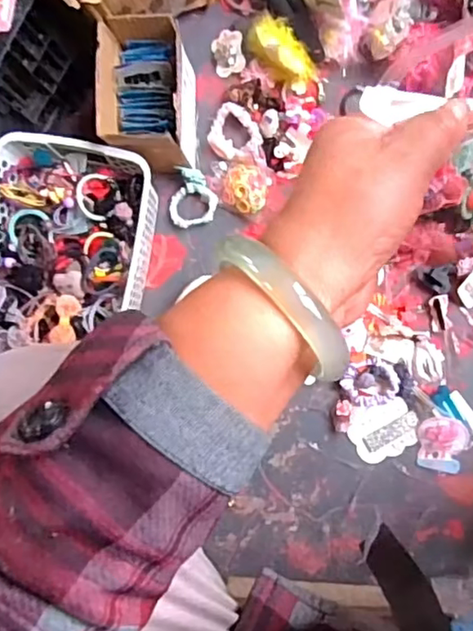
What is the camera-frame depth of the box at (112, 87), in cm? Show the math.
Edges: (152, 16), (157, 172)
True size across the line of sight ~ 19.0 cm
Apparent size = sqrt((157 - 152)**2 + (172 - 16)**2) = 156 px
Focal length ~ 590 px
Distance = focal length * true size / apparent size = 590 * 19.0 / 156 = 71.9 cm
